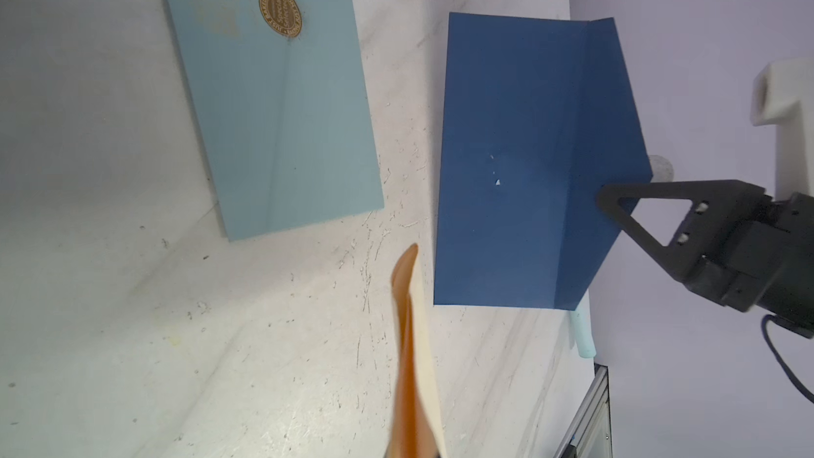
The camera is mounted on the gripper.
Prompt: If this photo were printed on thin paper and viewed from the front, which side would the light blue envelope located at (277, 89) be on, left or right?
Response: left

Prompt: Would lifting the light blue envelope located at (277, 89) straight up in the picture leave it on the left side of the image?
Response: yes

